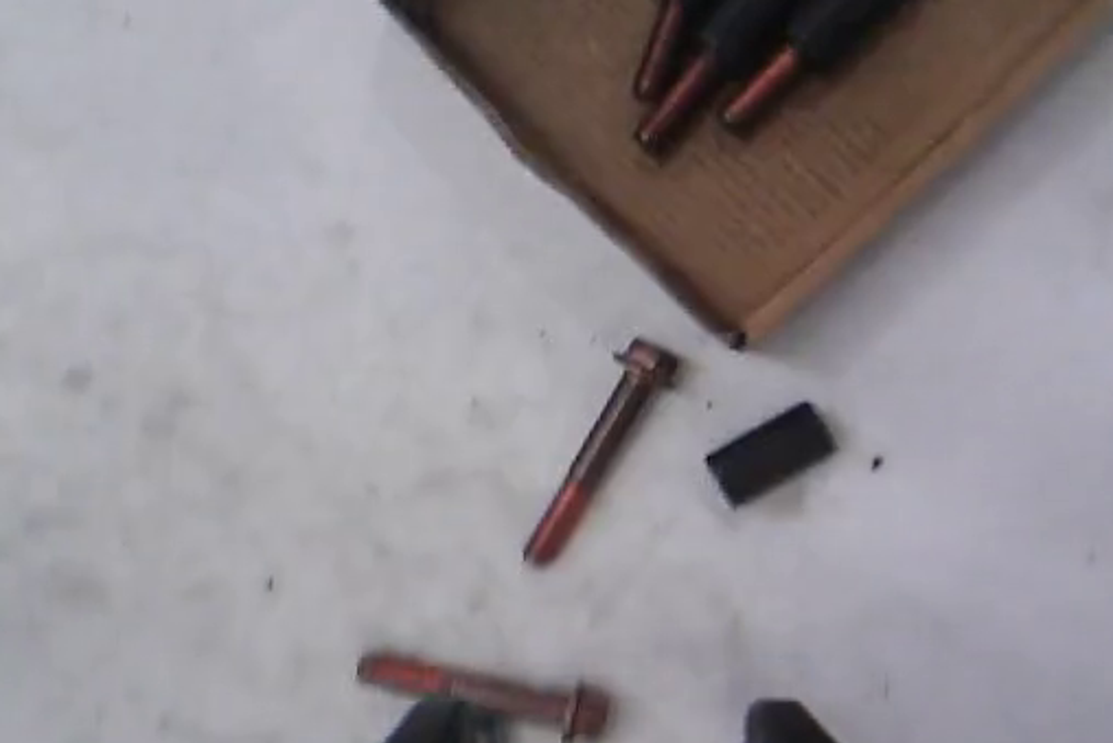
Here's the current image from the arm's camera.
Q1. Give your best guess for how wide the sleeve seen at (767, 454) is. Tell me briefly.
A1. Approximately 0.017 m.

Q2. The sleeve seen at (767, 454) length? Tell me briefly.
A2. It comes to about 0.033 m.

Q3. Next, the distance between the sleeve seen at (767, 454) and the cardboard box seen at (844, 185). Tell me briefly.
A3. Roughly 0.081 m in a straight line.

